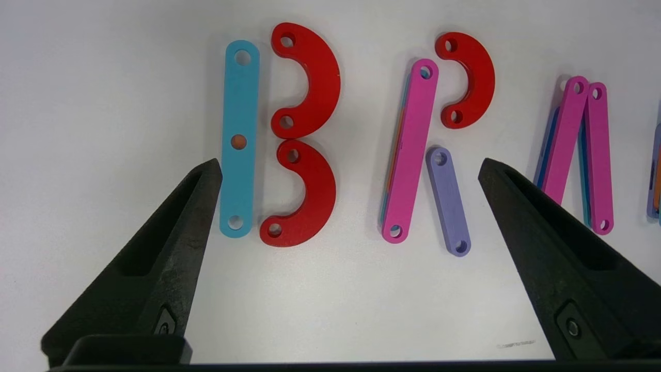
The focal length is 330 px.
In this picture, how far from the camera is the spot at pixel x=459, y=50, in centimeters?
23.9 centimeters
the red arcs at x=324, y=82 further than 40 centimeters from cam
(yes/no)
No
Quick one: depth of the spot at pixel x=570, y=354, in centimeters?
8.1 centimeters
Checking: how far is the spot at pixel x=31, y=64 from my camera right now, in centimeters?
18.5 centimeters
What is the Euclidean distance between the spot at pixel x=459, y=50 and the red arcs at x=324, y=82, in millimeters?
105 millimeters
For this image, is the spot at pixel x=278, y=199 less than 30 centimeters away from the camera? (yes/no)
Yes
